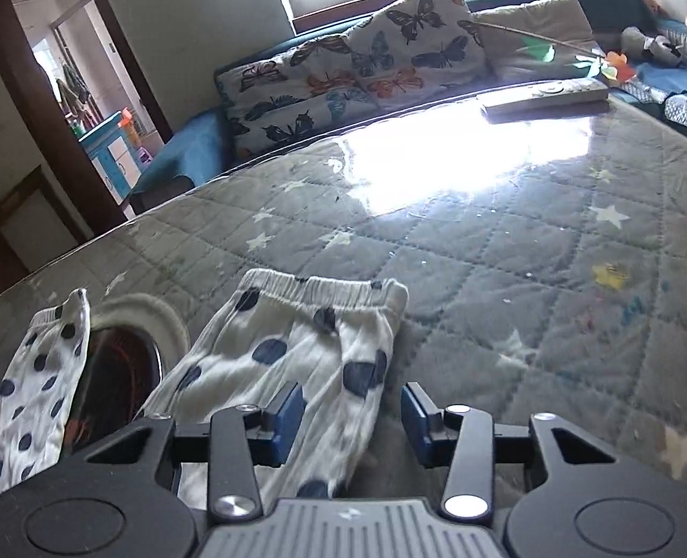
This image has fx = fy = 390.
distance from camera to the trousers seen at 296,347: 18.3 centimetres
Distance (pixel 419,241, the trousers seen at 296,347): 10.7 centimetres
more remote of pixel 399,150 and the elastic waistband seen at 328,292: pixel 399,150
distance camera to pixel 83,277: 39.9 centimetres
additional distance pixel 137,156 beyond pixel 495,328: 305.2 centimetres
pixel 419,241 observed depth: 24.3 centimetres
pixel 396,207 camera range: 28.2 centimetres
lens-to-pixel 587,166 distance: 24.8 centimetres
